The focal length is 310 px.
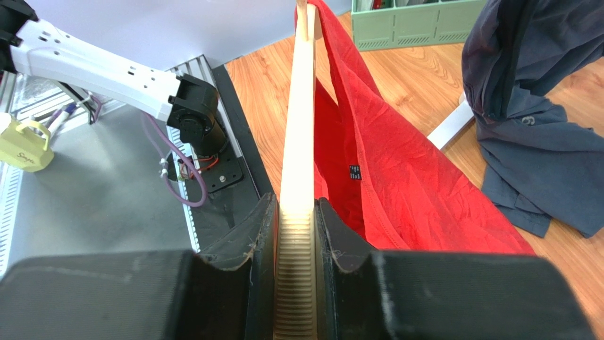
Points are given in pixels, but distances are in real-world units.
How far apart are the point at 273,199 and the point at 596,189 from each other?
1.476 ft

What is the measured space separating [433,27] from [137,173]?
651 mm

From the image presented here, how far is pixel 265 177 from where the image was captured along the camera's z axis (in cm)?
53.7

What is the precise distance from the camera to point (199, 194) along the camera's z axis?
1.768ft

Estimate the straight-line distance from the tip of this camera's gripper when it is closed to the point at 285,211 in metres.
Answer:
0.02

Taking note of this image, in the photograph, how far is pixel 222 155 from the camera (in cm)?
56.9

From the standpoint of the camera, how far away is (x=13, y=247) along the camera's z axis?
0.56 meters

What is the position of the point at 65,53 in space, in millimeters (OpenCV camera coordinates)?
(-307, -152, 397)

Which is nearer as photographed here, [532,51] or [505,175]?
[532,51]

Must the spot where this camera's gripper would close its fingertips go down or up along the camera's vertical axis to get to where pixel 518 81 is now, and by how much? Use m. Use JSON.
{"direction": "up", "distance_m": 0.128}

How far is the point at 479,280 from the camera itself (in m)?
0.03

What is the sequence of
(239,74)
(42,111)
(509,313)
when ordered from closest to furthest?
(509,313)
(239,74)
(42,111)

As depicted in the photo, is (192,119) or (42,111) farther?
(42,111)

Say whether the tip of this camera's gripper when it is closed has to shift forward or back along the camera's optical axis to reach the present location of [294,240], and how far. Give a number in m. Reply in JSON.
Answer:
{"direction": "back", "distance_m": 0.029}

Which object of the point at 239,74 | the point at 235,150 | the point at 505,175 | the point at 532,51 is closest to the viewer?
the point at 532,51

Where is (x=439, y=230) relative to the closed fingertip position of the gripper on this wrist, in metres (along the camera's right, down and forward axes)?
(0.176, 0.059, 0.226)

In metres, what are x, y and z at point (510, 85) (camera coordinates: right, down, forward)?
(0.211, -0.083, 0.298)

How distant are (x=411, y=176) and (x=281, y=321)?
32.5cm

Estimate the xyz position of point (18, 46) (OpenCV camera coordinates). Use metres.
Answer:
(-0.346, -0.152, 0.373)

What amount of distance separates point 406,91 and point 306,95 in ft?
1.55

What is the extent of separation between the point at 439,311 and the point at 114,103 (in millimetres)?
865

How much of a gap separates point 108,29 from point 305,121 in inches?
28.61

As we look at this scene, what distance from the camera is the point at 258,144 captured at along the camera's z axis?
1.901 feet

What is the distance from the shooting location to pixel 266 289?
0.293ft

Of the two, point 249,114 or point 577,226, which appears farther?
point 249,114

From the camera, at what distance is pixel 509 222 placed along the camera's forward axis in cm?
37.8

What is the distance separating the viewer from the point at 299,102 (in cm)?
15.8
